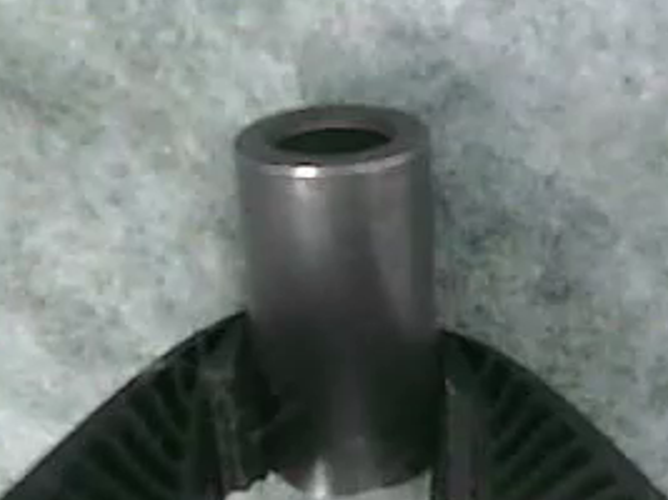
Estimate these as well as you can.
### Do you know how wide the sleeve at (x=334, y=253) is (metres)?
roughly 0.02 m

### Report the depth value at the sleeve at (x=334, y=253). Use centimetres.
It's 10 cm away.

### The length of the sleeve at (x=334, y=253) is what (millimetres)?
Roughly 38 mm.

